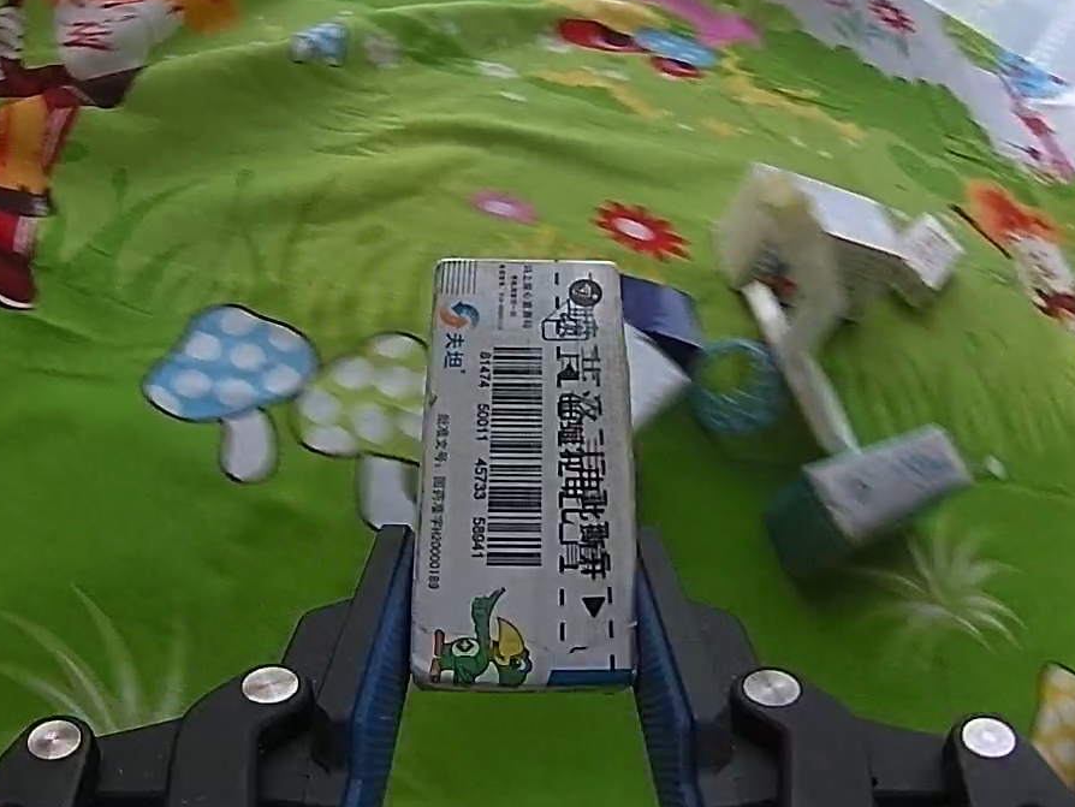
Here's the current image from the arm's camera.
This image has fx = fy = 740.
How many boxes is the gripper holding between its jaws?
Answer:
The gripper is holding one box.
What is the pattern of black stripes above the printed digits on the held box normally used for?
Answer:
It is a barcode, normally scanned to identify a product.
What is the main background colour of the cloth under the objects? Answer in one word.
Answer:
Green
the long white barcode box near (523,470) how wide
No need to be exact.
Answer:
~31 millimeters.
